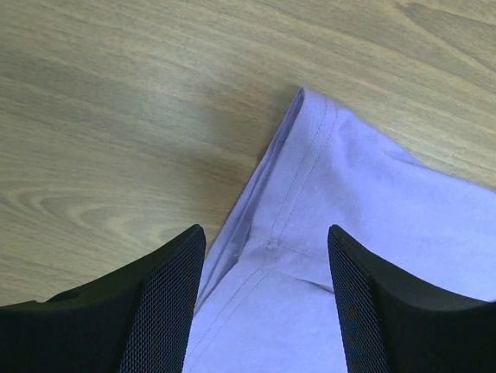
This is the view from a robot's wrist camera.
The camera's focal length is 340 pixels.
distance, fingertips to the cloth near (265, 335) = 106 mm
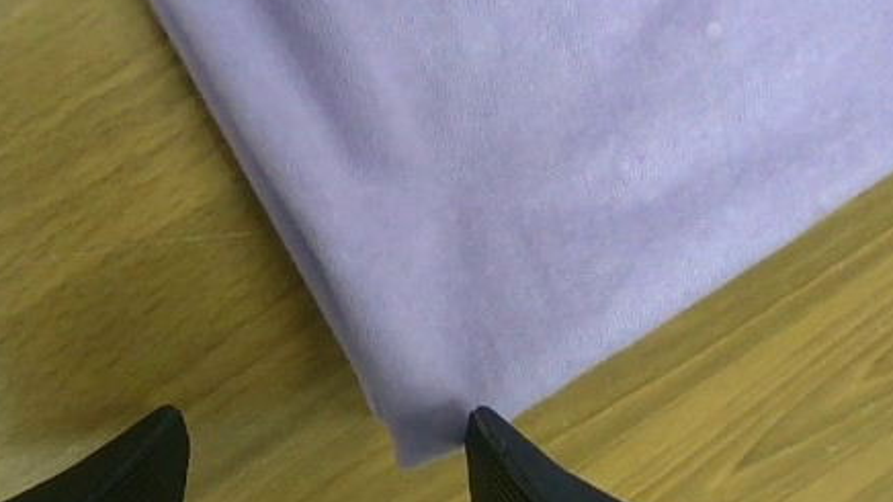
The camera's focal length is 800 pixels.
distance, fingertips to the cloth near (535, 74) = 72 mm
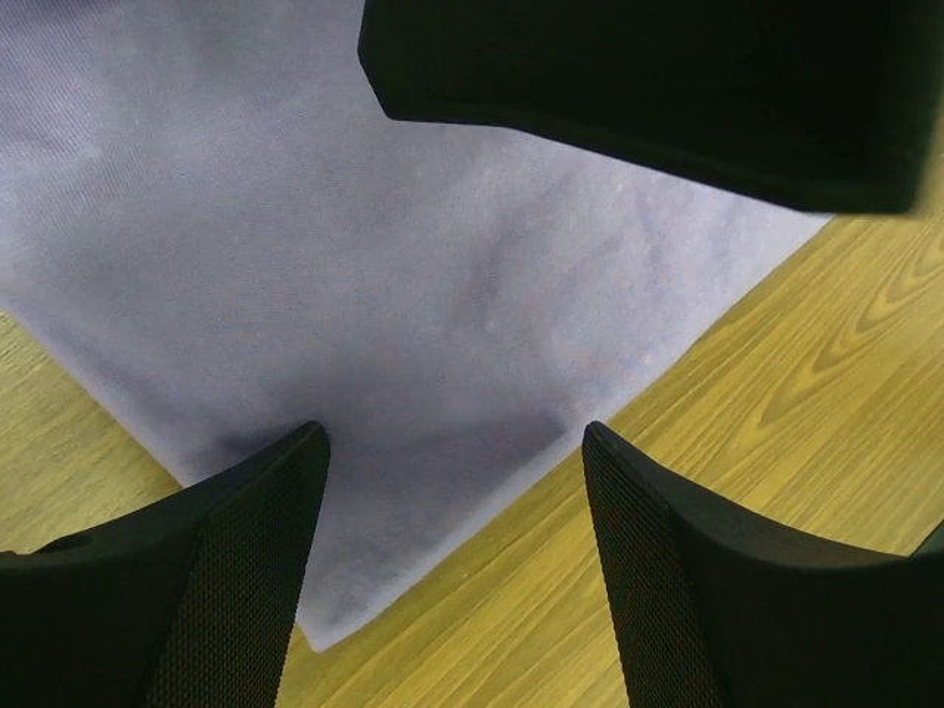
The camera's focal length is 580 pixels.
distance, fingertips to the cloth near (251, 257) = 64 mm
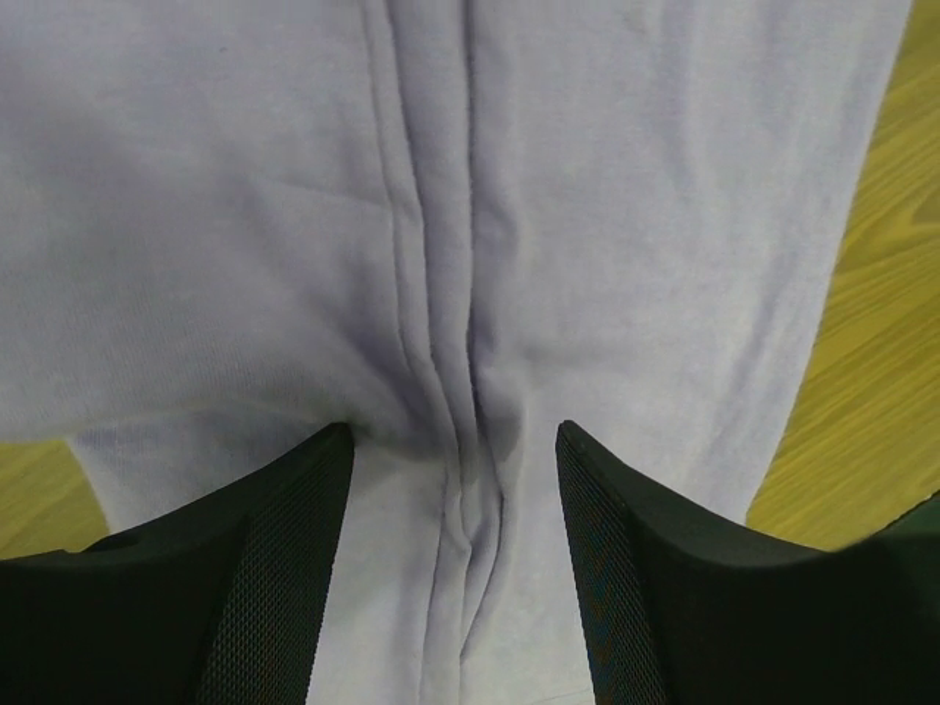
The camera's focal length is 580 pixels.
distance, fingertips to the cloth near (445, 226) = 52 mm
